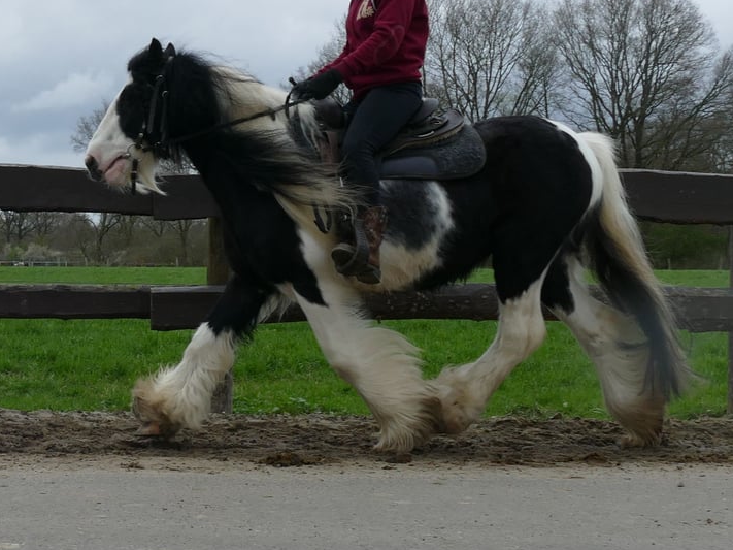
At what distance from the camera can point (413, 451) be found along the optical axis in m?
5.15

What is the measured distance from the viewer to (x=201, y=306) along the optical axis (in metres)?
6.15

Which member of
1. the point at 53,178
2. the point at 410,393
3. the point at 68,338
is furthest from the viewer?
the point at 68,338

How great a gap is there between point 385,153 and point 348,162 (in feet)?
0.84

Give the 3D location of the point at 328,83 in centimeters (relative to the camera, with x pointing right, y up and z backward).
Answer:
(-20, 98, -486)

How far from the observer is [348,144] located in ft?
15.9

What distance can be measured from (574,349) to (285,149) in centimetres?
601

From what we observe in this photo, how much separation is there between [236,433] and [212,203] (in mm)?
1521

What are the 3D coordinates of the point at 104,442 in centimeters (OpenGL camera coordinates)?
(-145, -92, -524)

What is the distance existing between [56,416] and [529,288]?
315 cm

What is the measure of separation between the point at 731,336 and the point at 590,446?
183cm

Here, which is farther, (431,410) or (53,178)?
(53,178)

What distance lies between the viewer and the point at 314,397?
24.5 feet

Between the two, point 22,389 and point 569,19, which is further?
point 569,19

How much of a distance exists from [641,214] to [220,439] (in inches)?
125

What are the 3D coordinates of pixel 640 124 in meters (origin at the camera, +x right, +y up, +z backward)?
(8.36, 4.59, -28.79)

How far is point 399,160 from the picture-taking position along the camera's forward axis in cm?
504

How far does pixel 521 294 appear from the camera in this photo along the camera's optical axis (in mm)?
5174

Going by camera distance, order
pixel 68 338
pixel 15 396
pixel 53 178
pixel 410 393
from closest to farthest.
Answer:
pixel 410 393 → pixel 53 178 → pixel 15 396 → pixel 68 338

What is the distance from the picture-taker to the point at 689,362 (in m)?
5.49

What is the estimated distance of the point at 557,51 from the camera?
101 ft

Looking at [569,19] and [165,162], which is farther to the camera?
[569,19]

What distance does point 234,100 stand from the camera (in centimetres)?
510
